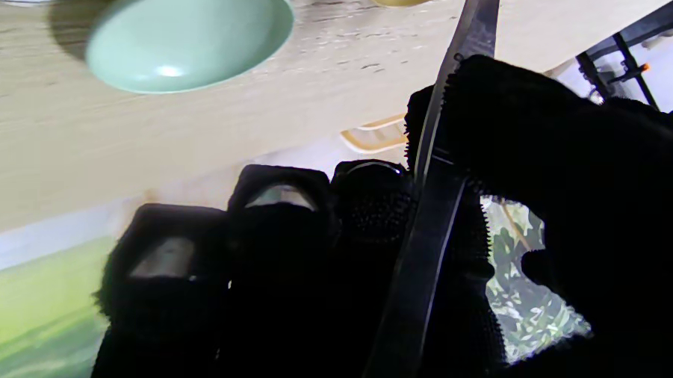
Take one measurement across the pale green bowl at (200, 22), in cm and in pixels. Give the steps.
Actual size ~ 9.4 cm
Edge pixels: (86, 50), (293, 9)
Size in the image = sqrt((293 - 86)**2 + (50 - 9)**2) = 211 px
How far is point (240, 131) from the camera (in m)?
0.422
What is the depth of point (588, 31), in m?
0.628
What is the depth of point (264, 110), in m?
0.391
